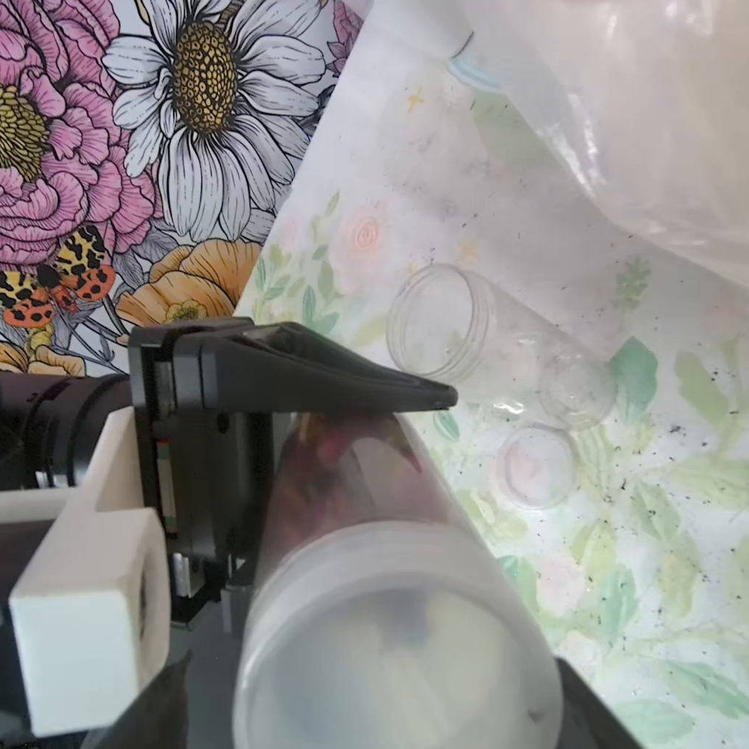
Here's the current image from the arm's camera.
Treating the image as a 2D array with row 0 at the bottom, is the empty jar at (437,325) in a lower-numbered row than the loose lid at (535,464)?
No
To move the loose lid at (535,464) closer to the middle of the picture, which way would it have to go, left or right?
Left
Where should a robot be, right or left of the loose lid at (535,464), to pull it away from the side edge of the picture it's nearest?
Left
In a depth image where larger numbers mean farther from the camera, which would have the larger value, the empty jar at (437,325) or the loose lid at (535,464)?
The loose lid
